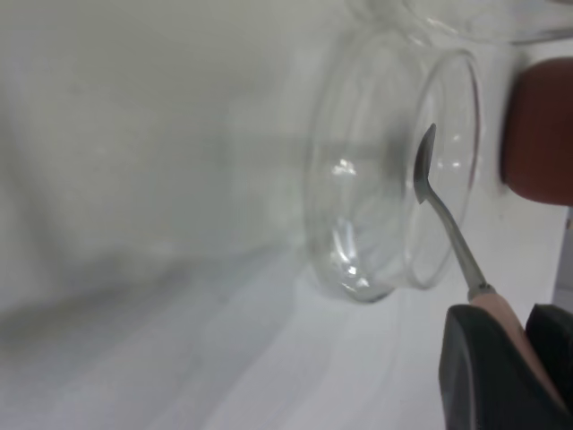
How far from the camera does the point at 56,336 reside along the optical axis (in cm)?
9.8

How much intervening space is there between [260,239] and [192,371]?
37mm

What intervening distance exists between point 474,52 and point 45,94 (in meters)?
0.237

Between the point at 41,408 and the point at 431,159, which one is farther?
the point at 431,159

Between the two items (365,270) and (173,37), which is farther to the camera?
(365,270)

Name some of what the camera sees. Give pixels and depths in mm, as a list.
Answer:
- cup lid [394, 179]: 215 mm

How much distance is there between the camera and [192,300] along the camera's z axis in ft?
0.418

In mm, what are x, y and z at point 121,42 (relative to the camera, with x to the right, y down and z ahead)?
(-30, -32, 98)

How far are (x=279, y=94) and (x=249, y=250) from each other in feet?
0.135

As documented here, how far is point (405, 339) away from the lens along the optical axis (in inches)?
10.54

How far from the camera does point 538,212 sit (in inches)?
20.96

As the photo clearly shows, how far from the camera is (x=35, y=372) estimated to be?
3.76 inches

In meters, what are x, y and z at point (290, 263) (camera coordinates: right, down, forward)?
(-0.001, 0.013, 0.161)

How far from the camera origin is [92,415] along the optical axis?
10.8cm

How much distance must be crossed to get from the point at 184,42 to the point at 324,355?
122 mm

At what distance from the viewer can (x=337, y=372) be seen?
0.206 m

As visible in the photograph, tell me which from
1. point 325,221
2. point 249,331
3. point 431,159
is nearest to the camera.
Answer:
point 249,331

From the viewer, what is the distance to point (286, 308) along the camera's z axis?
6.50 inches
